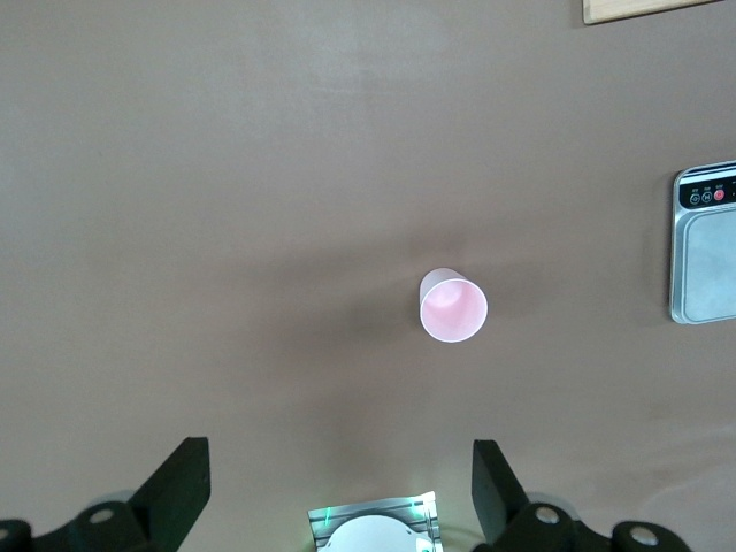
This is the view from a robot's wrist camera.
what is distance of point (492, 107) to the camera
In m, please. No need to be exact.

roughly 0.52 m

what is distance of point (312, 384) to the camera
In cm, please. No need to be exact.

roughly 61 cm

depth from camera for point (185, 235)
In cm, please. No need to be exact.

roughly 55 cm

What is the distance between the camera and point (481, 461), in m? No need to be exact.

roughly 0.14 m

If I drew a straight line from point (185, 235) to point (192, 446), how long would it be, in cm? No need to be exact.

roughly 45 cm

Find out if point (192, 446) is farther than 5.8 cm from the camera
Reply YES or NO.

YES

